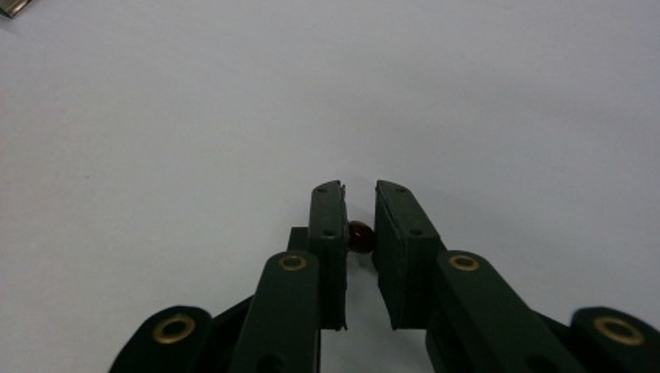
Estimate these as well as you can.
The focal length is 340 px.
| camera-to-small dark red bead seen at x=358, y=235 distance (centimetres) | 9 |
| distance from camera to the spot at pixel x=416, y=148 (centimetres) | 13 |
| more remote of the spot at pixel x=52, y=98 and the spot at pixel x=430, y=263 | spot at pixel x=52, y=98 |
